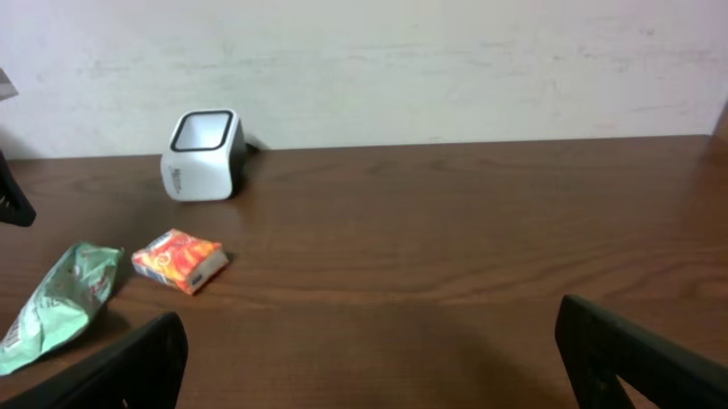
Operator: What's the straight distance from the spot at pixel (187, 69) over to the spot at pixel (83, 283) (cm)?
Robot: about 36.6 cm
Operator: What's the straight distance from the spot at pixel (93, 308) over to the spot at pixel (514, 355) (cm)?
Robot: about 33.8 cm
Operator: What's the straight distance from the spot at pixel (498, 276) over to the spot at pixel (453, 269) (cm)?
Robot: about 4.1 cm
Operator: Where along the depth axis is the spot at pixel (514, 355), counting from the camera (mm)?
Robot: about 269 mm
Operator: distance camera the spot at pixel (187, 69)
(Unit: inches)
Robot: about 21.8 in
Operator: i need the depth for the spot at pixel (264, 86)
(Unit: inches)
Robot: about 22.2 in
